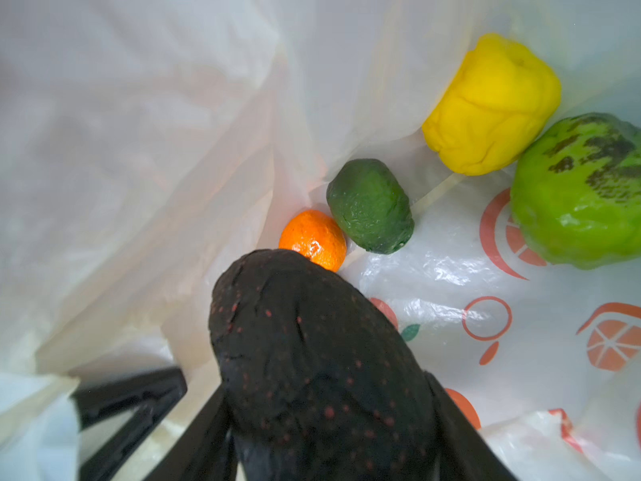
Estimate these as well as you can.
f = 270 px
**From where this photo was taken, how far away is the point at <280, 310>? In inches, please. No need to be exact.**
Roughly 3 inches

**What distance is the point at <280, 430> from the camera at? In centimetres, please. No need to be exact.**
Roughly 6 centimetres

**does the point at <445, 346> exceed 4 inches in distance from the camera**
Yes

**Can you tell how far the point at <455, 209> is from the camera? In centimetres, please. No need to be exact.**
Roughly 20 centimetres

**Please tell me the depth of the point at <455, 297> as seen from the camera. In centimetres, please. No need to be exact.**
Roughly 21 centimetres

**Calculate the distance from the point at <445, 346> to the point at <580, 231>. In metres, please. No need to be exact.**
Roughly 0.12 metres

